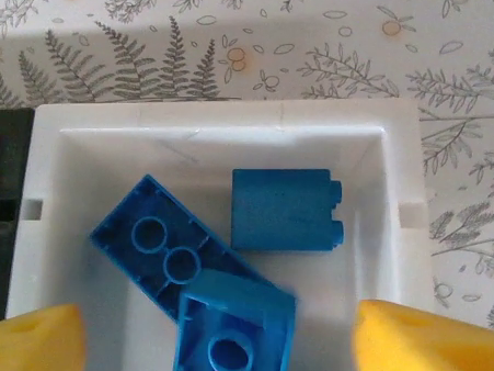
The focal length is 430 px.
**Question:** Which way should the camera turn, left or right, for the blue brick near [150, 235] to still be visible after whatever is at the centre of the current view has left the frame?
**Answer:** Left

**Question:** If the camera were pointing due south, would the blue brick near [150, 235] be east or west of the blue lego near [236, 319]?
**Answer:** East

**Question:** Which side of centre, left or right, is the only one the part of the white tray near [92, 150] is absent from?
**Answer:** Right

